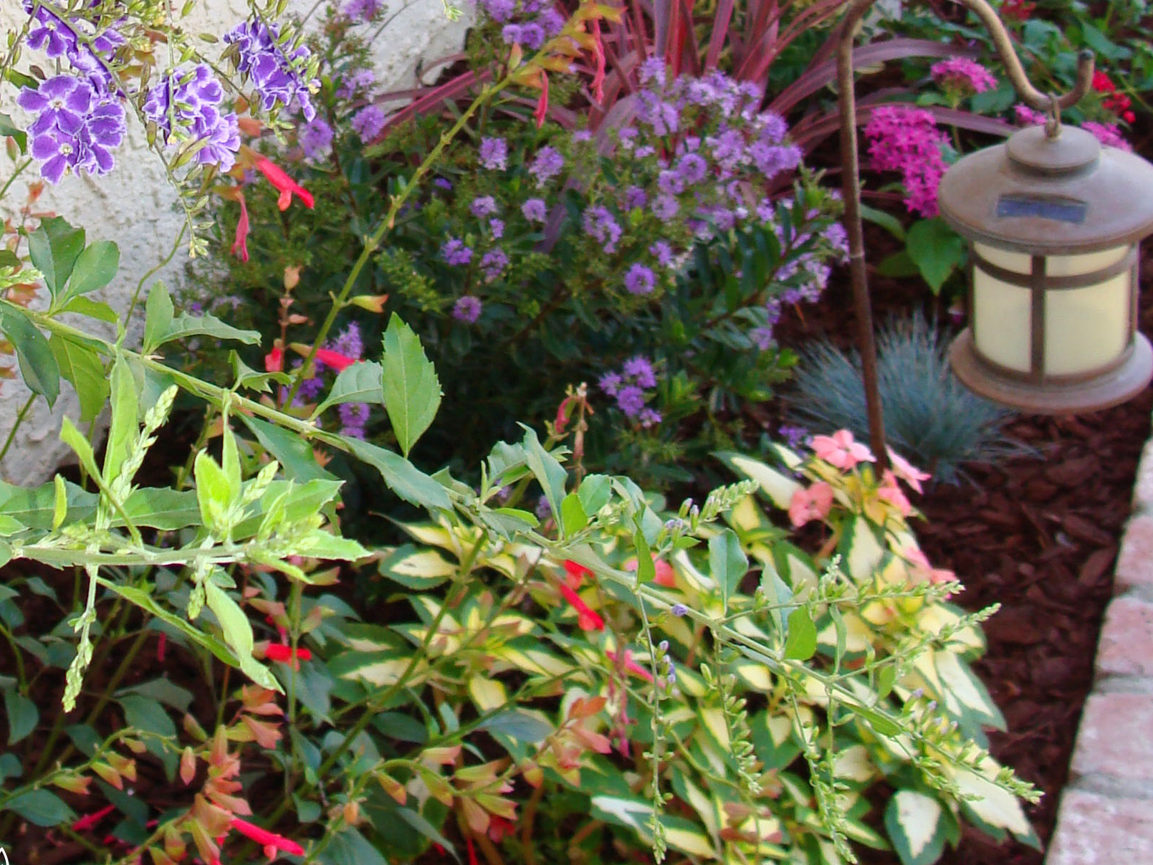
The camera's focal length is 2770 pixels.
[request] How far away from the viewer does the purple flowering shrub located at column 550, row 240 sit? (Unit: cm) Format: JSON
[reply] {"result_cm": 181}
[request] For this image, is the garden lantern located at column 1023, row 240 less than 110 centimetres away from the camera? Format: JSON
[reply] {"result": false}
[request] Estimate the camera's range to the spot at column 931, row 69. (Unit: cm) Format: JSON
[reply] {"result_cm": 232}
[request] Depth reading at the spot at column 1034, row 218? (Unit: cm) Format: JSON
[reply] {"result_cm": 149}
[request] the camera and the spot at column 1066, row 307 more than 200 centimetres apart? Format: JSON
[reply] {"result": false}
[request] How far off is the spot at column 702, row 230 from whoever took this picture? (Unit: cm) Format: JSON
[reply] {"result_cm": 183}
